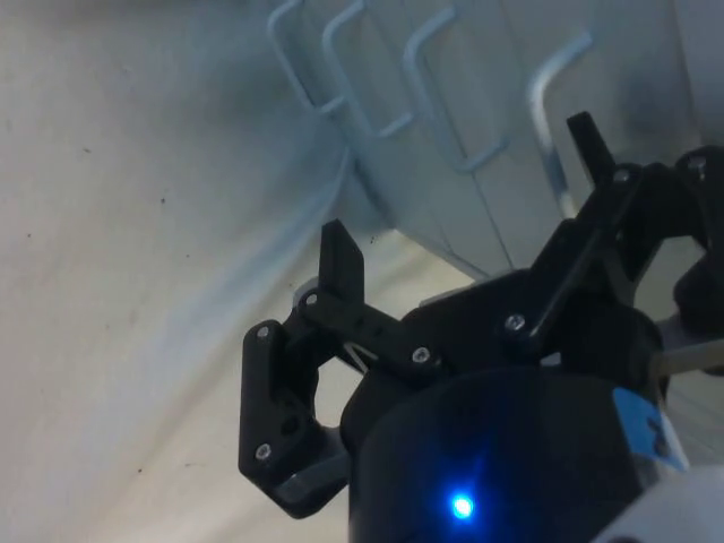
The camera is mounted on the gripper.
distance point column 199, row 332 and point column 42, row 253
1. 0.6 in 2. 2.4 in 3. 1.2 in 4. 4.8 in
4. 4.8 in
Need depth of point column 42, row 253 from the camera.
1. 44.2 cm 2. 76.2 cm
1. 44.2 cm
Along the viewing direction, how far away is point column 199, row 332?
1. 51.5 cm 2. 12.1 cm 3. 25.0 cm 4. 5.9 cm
1. 51.5 cm
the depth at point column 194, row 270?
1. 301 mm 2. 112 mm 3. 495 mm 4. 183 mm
3. 495 mm
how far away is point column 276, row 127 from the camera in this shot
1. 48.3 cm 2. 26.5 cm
1. 48.3 cm
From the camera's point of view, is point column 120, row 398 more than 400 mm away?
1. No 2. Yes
2. Yes
